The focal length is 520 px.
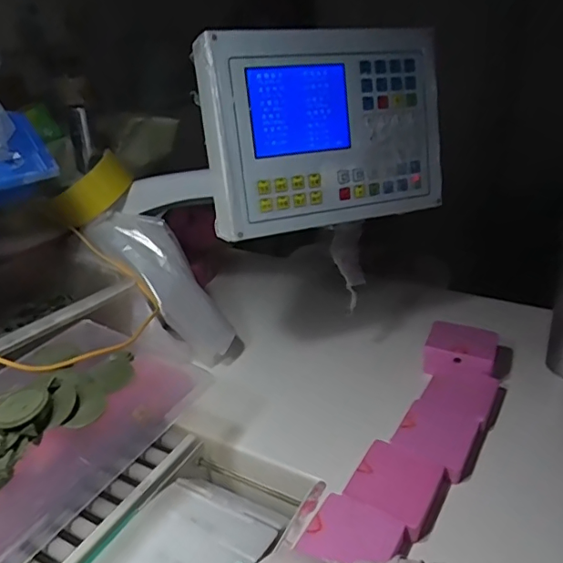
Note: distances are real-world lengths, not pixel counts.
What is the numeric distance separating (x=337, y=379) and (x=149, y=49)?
34.75 inches

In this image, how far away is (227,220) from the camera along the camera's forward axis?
0.51 meters

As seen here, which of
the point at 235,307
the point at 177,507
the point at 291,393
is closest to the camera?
the point at 177,507

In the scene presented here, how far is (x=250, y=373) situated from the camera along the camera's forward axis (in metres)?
0.64

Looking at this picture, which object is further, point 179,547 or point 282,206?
point 282,206

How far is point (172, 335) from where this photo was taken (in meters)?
0.66

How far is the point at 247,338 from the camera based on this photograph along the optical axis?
0.71 m

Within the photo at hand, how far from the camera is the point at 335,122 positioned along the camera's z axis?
0.52 meters

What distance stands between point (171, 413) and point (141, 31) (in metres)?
0.91

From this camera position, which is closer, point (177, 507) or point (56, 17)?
point (177, 507)

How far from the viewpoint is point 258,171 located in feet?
1.63

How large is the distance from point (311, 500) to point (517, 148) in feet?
1.87

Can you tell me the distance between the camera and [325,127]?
0.52 metres

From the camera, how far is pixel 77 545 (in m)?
0.44

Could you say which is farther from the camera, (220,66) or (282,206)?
(282,206)

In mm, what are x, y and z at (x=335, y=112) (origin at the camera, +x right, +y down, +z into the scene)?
(54, -168, 520)

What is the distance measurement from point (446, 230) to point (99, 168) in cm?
47.6

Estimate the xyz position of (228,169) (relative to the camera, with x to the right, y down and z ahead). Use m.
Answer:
(-0.050, -0.104, 0.488)

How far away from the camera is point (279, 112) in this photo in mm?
494

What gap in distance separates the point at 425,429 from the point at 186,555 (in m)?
0.26

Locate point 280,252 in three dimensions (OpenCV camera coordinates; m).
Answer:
(-0.003, -0.055, 0.998)

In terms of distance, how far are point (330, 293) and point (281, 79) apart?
350mm

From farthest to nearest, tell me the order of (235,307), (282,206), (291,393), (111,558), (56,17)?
(56,17)
(235,307)
(291,393)
(282,206)
(111,558)
